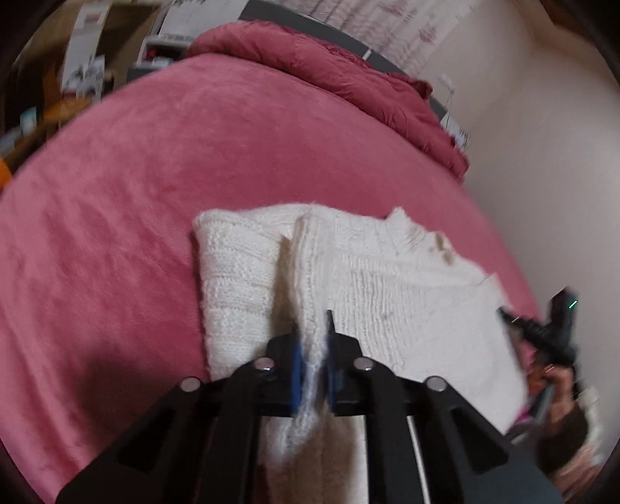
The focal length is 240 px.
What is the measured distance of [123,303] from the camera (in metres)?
0.101

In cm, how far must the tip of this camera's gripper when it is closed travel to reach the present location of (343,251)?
7.1

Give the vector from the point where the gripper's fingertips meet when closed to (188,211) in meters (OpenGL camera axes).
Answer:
(-0.090, 0.070, -0.029)

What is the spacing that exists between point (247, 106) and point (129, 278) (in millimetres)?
340

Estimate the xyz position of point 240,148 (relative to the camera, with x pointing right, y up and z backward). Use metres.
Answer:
(-0.077, 0.124, -0.239)

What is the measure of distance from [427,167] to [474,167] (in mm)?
1708

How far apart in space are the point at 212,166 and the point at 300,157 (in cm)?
12.6

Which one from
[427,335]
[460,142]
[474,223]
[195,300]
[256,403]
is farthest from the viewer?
[460,142]

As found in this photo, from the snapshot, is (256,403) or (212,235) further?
(212,235)

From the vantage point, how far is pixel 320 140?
0.359 m

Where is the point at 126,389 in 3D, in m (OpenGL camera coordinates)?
(-0.090, -0.064, -0.077)

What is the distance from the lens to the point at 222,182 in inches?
7.65

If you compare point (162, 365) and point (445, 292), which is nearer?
point (162, 365)

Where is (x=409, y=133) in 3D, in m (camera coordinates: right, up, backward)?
(0.512, 0.646, -1.022)

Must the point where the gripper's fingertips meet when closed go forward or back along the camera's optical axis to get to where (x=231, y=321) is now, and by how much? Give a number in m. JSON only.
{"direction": "back", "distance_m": 0.022}

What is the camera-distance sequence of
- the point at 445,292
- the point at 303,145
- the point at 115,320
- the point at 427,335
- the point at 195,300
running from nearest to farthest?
the point at 115,320, the point at 195,300, the point at 427,335, the point at 445,292, the point at 303,145

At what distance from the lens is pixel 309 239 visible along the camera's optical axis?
5.55 inches

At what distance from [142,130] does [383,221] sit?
297 mm

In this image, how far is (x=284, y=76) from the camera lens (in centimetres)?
66.2

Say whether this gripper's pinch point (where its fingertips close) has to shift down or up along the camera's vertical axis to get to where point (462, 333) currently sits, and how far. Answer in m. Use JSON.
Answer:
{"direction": "down", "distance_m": 0.046}

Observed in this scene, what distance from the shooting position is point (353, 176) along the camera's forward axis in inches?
12.99

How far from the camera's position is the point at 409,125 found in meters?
1.005

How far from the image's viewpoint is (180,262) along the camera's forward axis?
0.136 meters

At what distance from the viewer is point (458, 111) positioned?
5.561ft

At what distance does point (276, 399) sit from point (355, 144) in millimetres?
486

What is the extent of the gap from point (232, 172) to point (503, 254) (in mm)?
1082

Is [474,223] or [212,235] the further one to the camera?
[474,223]
